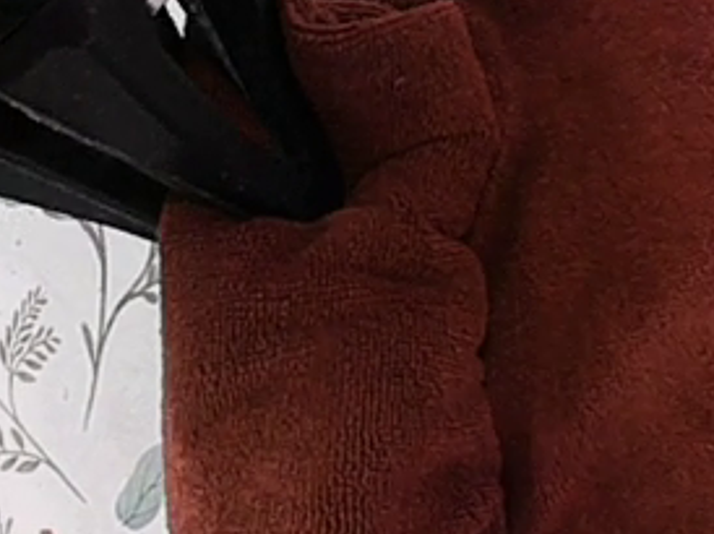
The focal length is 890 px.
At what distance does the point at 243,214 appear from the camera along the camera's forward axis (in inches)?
6.30

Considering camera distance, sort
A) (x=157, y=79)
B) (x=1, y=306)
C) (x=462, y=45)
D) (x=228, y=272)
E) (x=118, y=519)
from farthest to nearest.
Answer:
(x=1, y=306) → (x=118, y=519) → (x=462, y=45) → (x=228, y=272) → (x=157, y=79)

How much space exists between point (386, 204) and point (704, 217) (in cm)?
6.2

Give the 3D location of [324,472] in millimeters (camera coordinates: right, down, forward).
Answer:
(-6, 33, 141)

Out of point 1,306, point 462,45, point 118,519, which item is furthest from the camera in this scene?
point 1,306

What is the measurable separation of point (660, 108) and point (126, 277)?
0.138 meters

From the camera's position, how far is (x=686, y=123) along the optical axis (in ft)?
0.555

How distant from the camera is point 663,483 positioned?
15.8 cm

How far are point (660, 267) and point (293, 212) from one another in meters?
0.071

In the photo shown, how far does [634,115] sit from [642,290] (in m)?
0.037

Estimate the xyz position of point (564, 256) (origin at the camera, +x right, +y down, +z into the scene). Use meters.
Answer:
(0.042, -0.002, 0.176)

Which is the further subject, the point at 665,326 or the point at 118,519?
the point at 118,519

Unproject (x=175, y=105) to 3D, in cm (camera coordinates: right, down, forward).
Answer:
(-2.9, -2.5, 13.6)

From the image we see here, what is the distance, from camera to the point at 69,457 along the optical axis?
0.730ft

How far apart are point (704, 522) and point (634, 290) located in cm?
4.7

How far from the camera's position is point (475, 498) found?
0.490ft

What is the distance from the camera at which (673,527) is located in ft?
0.509

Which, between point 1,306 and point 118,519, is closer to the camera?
point 118,519

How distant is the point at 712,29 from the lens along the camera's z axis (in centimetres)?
17.2

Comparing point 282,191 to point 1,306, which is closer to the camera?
point 282,191

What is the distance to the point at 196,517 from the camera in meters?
0.149

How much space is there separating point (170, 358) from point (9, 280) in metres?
0.105

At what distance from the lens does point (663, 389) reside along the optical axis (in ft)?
0.528
